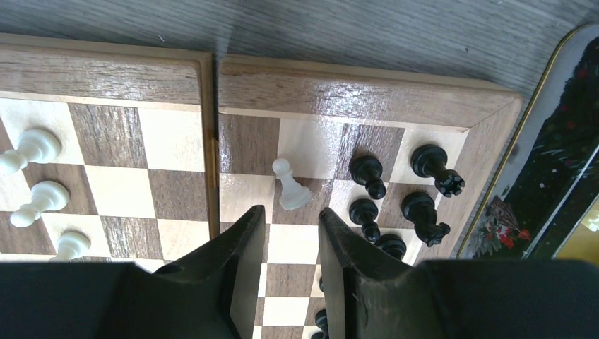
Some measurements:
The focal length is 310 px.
(1) I need the approach-axis distance from the fingertips to the white pawn at x=296, y=194. (Unit: cm) Answer in a sentence.
Solution: In the pointing direction, the distance still to close between the jaws and the white pawn at x=296, y=194 is 0.8 cm.
(2) How far from the camera would you say the cream-white pawn at x=38, y=145 is? (Unit: cm) Answer in a sentence.
Solution: The photo places the cream-white pawn at x=38, y=145 at a depth of 13.3 cm.
(3) Hey, is the board at x=313, y=113 within 2.6 cm of your fingertips right now? Reply YES or NO.
Solution: NO.
(4) Sideways, where's the white pawn at x=296, y=194 compared to the fingertips? (Unit: cm) Answer in a sentence.
Solution: Seen from the wrist camera, the white pawn at x=296, y=194 is offset from the fingertips by 0.3 cm right.
(5) Which way is the cream-white pawn at x=38, y=145 from the gripper, left or right? Answer in a sentence.
Solution: To reach the cream-white pawn at x=38, y=145, the hand has to go left.
